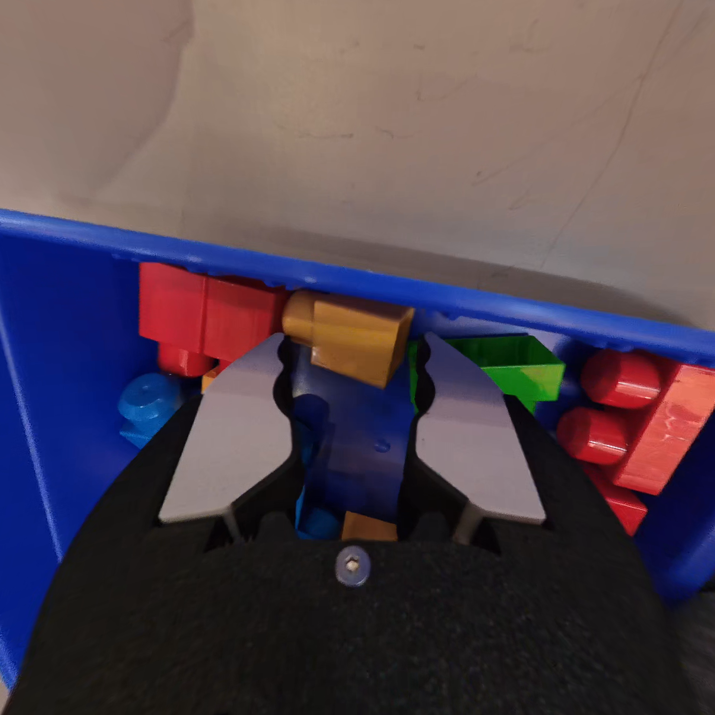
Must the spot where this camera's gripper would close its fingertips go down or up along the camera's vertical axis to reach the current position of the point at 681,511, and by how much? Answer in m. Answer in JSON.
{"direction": "down", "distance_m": 0.079}

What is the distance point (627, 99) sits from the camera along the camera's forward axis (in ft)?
0.400

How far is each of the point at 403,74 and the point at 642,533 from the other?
0.242 metres

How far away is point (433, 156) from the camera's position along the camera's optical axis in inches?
5.35

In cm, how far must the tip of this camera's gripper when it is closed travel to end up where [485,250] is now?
7.7

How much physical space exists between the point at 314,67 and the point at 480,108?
0.243 ft

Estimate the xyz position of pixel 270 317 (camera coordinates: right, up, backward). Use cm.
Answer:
(-3.8, 1.8, -13.3)

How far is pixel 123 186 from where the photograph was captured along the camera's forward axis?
0.508 ft

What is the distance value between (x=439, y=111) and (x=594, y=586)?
0.544 ft

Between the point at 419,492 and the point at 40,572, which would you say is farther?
the point at 40,572

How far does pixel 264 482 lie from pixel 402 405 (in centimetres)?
11.9

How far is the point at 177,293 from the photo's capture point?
133mm

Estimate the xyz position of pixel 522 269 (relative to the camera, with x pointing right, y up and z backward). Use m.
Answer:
(0.081, 0.043, -0.147)

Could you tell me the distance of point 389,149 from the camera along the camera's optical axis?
0.449 feet

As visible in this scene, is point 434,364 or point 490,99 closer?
point 434,364

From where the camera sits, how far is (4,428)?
4.17 inches

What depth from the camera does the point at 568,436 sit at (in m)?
0.153

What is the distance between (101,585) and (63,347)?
0.107 m

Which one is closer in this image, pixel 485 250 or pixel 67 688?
pixel 67 688

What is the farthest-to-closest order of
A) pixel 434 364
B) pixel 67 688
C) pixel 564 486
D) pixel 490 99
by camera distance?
pixel 490 99
pixel 434 364
pixel 564 486
pixel 67 688

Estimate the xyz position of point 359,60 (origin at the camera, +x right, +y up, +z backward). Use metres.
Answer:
(0.001, 0.126, -0.127)

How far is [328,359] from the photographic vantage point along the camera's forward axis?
12.7 centimetres

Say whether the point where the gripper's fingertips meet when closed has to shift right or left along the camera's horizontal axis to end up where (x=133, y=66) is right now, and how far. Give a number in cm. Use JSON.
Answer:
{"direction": "left", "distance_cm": 10.1}

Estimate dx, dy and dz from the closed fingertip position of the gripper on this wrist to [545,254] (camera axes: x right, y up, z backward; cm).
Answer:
(9.1, 4.0, -0.1)

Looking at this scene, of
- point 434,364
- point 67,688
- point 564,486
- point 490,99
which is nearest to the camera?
point 67,688

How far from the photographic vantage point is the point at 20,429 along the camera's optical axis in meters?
0.110

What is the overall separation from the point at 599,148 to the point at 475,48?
0.218ft
